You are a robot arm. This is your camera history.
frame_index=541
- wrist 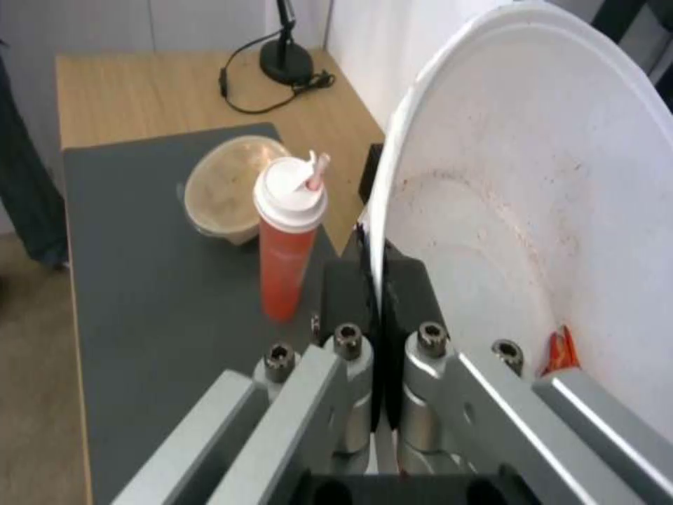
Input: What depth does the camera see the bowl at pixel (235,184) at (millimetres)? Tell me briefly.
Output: 623 mm.
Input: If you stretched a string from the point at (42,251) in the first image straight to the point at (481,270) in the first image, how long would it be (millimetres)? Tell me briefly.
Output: Around 1477 mm.
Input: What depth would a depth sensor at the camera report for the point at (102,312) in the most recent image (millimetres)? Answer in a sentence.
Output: That's 480 mm.
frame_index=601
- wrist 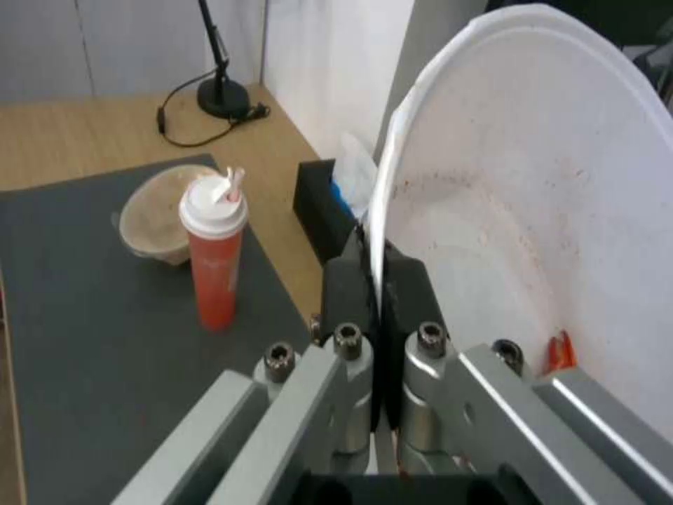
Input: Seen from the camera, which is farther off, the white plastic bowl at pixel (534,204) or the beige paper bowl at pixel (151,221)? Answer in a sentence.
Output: The beige paper bowl is deeper.
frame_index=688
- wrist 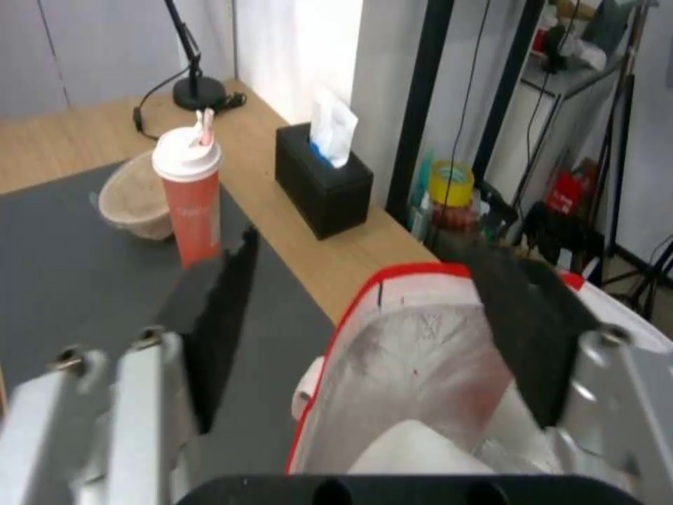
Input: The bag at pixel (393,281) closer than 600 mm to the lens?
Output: yes
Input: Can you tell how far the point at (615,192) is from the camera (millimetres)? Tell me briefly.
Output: Close to 2003 mm.
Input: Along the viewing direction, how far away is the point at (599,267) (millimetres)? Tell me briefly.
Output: 1860 mm from the camera.
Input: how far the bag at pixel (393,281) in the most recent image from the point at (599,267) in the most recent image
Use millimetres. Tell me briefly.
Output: Straight line: 2149 mm.
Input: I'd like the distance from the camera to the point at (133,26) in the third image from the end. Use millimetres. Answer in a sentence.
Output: That's 1116 mm.
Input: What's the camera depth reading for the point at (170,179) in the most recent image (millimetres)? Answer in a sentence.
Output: I'd say 452 mm.
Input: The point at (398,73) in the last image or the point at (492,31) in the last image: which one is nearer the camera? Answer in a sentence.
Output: It looks like the point at (398,73) in the last image is nearer.
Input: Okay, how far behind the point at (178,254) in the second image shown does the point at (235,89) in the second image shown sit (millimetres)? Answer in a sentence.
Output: The point at (235,89) in the second image shown sits 409 mm further back.
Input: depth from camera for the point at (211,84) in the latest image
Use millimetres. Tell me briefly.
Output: Looks like 1018 mm.
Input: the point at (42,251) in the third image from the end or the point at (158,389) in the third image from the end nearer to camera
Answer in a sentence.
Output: The point at (158,389) in the third image from the end is closer.
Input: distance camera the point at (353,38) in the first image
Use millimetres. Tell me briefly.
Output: Roughly 942 mm from the viewpoint.
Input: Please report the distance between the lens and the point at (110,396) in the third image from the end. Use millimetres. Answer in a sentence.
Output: I'd say 431 mm.
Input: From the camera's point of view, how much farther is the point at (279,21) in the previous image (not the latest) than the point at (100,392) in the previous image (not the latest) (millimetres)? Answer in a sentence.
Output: It's 521 mm deeper.
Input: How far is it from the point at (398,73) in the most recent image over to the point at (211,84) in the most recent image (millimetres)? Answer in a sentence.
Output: The distance is about 559 mm.
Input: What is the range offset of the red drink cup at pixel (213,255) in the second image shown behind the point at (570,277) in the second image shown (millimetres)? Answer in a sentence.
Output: Depth difference is 262 mm.
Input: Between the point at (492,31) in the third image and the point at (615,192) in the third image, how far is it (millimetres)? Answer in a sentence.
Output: They're about 1573 mm apart.
